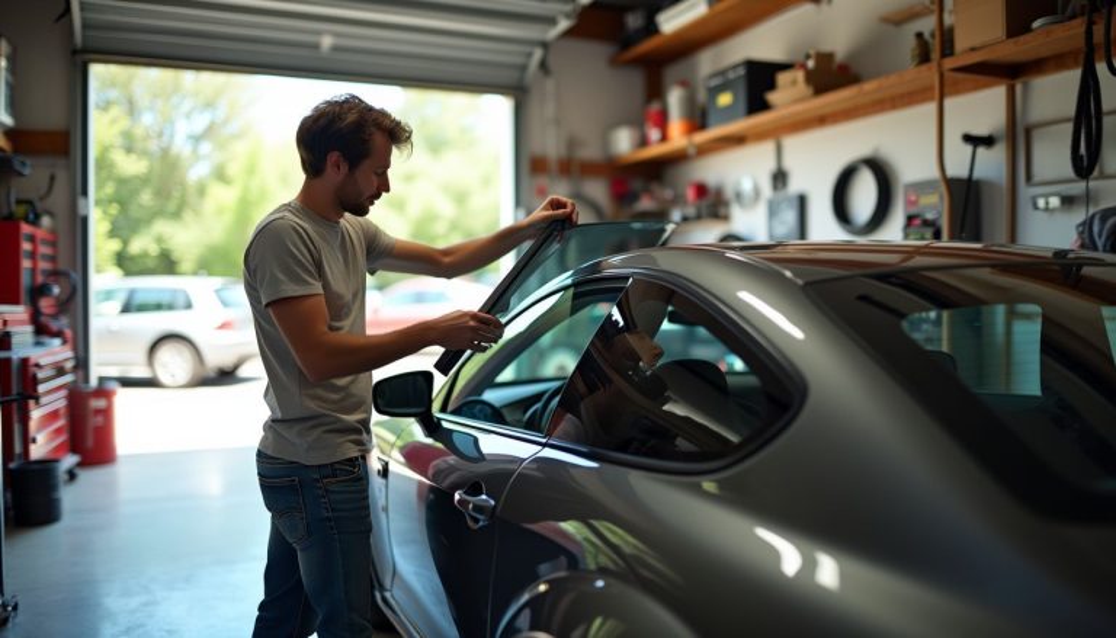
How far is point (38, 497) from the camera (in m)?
4.160
